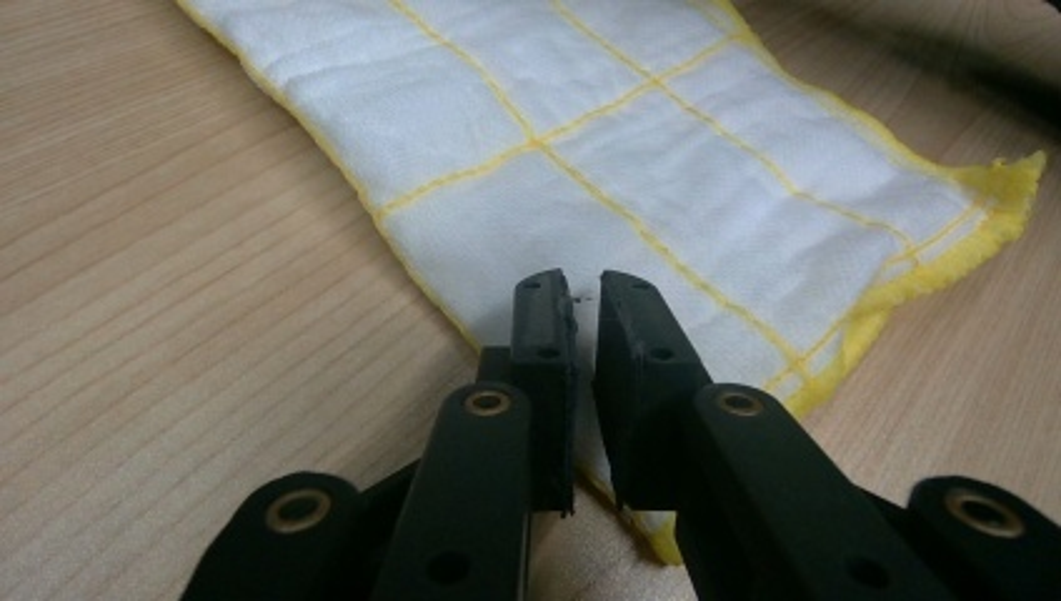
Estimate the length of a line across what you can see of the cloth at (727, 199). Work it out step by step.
Actual size ~ 18.5 cm
Edge pixels: (282, 105), (987, 255)
Apparent size = sqrt((987 - 282)**2 + (255 - 105)**2) = 721 px
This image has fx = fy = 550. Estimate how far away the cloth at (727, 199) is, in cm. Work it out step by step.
Distance = focal length * actual size / apparent size = 550 * 18.5 / 721 = 14.1 cm
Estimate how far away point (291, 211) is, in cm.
12.6
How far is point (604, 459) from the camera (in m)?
0.092
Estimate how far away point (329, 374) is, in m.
0.108
